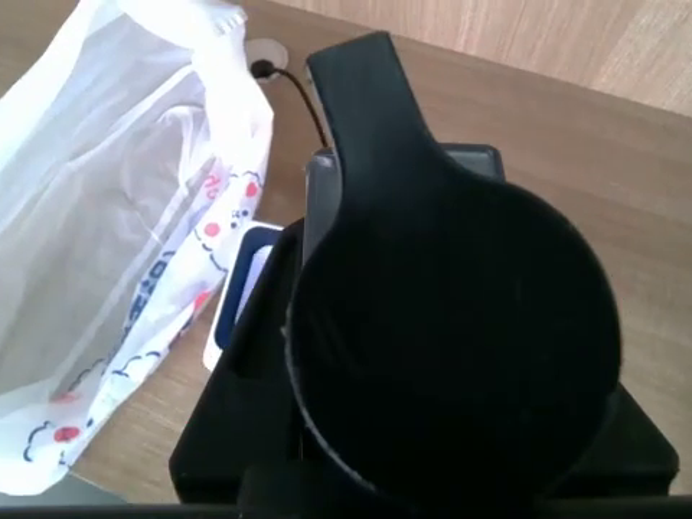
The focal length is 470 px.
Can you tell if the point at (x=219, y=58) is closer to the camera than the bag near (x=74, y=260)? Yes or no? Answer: yes
